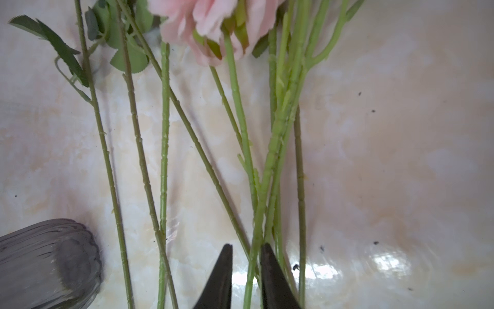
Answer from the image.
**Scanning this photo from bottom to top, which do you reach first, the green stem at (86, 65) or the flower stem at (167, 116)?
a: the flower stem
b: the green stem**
a

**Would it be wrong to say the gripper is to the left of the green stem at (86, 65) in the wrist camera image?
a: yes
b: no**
a

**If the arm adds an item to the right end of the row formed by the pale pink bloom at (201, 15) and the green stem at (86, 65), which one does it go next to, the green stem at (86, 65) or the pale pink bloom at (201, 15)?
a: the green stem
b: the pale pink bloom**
b

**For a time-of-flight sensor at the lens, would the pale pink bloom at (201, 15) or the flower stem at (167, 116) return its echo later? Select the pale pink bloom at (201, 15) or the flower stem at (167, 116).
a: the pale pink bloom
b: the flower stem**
b

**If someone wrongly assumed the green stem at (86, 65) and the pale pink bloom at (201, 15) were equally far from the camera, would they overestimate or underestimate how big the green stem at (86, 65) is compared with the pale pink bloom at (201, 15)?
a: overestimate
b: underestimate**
b

